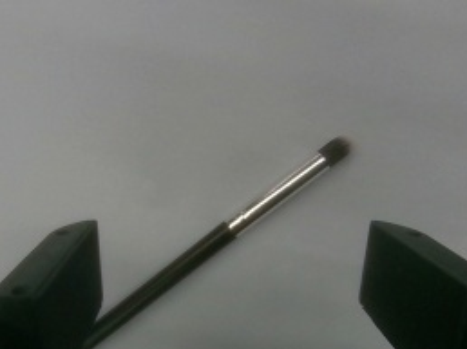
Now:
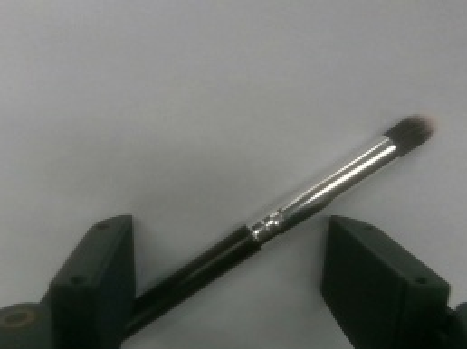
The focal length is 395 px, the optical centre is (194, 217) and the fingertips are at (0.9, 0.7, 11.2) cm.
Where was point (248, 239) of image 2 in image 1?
[225, 232]
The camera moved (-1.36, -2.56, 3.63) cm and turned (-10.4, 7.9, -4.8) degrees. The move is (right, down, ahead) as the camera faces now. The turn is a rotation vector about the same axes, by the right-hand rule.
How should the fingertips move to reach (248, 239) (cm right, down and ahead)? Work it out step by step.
Same point in image 1: (225, 232)
Lens distortion: small
With the camera's turn undone = (225, 232) rotated by (10.4, -7.9, 4.8) degrees = (172, 160)
Parallax in y = 160 − 239 = -79 px
Pixels from centre = 160 − 217 = -57 px
Depth = (focal length × move down − pixels from centre × move ahead) / parallax = (395 × (-2.56) − (-57) × 3.63) / (-79) = (-1011.2 − (-206.91)) / (-79) = -804.29 / (-79) = 10.2 cm
Right of the camera = (x − centre x) × depth / focal length = (248 − 194) × 10.2 / 395 = 1.4 cm
Down from the camera = (y − centre y) × depth / focal length = (239 − 217) × 10.2 / 395 = 0.6 cm
Offset = (right, down, depth) − fingertips = (1.4, 0.6, 10.2) − (0.9, 0.7, 11.2) = (0.5, -0.1, -1.0) cm
Between the fingers? yes
